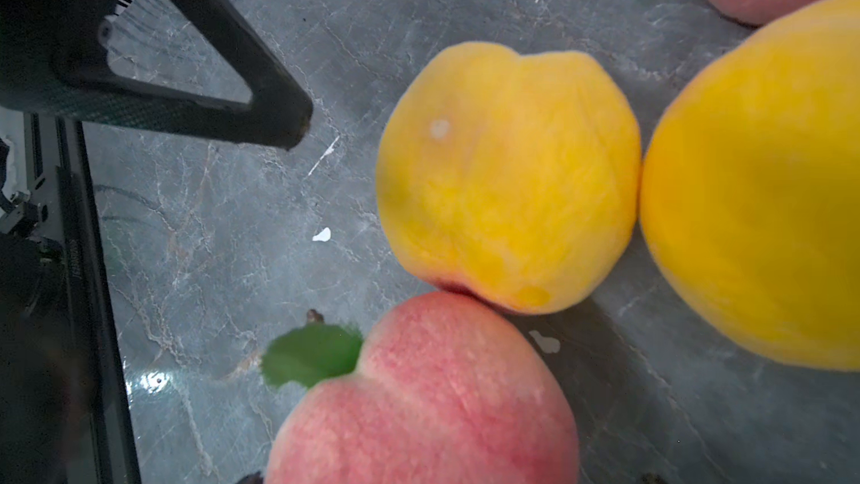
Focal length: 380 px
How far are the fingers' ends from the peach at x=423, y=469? Right now, the peach at x=423, y=469 is 2.5cm from the gripper tips.
